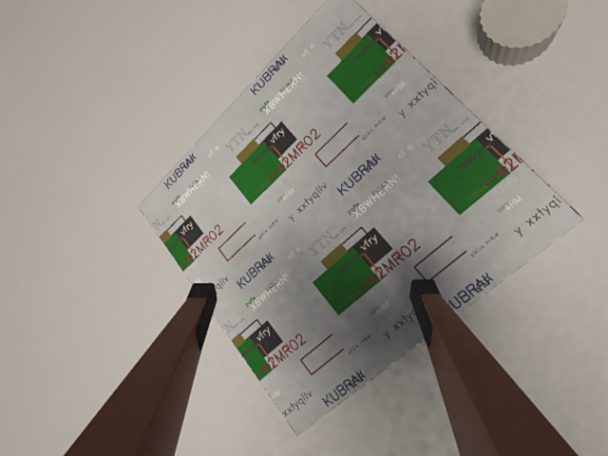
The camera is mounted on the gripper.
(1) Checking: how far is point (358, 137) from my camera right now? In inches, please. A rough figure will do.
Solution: Roughly 8 inches.
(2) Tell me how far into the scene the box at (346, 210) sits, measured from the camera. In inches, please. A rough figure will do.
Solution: Approximately 8 inches.
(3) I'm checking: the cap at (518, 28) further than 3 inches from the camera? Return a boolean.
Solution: true
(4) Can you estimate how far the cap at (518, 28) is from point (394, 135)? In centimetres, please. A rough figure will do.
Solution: Around 8 centimetres.
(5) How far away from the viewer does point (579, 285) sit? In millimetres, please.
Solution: Roughly 202 millimetres.
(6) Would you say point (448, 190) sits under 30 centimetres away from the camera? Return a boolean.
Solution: true
